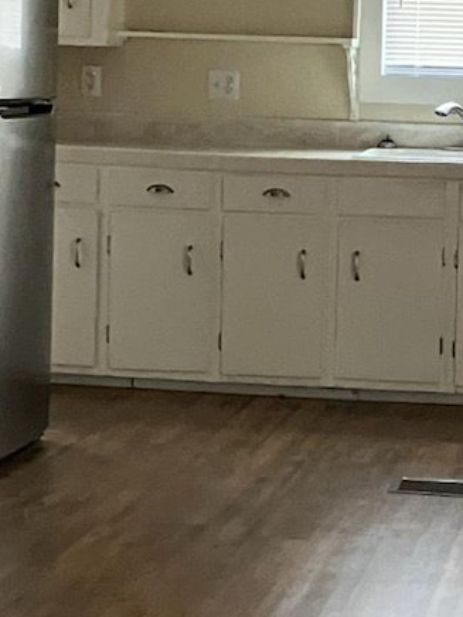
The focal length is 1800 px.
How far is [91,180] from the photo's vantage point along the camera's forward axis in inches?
269

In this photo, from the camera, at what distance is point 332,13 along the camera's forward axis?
280 inches

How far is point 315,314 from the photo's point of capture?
6.70 metres

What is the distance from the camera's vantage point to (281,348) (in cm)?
675

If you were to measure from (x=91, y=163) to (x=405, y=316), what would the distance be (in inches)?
52.0

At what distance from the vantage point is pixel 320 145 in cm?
713

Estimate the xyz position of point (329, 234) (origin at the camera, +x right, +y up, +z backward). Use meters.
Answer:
(0.36, 0.27, -6.64)

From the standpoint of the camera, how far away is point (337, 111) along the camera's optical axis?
7144 mm

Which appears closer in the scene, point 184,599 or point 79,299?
point 184,599

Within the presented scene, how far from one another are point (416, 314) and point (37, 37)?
6.16 feet

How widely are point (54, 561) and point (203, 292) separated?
7.56 feet

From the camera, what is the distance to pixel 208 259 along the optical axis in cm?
676

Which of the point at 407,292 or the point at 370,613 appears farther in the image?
the point at 407,292

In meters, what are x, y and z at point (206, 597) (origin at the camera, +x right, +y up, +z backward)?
(-0.06, -0.69, -4.35)

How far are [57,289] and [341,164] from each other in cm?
120

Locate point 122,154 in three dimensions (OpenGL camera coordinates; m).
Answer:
(-0.41, 0.58, -6.80)

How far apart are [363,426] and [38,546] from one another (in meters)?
1.89

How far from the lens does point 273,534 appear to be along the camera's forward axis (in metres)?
4.92

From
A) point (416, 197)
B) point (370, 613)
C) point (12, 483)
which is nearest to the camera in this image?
point (370, 613)

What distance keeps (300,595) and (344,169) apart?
253cm

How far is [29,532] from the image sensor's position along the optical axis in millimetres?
4873

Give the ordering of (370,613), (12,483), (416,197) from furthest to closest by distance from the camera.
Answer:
(416,197) > (12,483) > (370,613)

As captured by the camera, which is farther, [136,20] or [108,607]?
[136,20]
